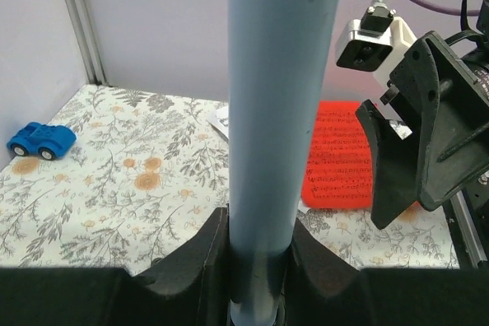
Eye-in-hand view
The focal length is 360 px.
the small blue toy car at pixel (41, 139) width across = 5.1 centimetres
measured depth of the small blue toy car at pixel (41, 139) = 57.1 centimetres
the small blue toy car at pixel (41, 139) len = 9.2 centimetres
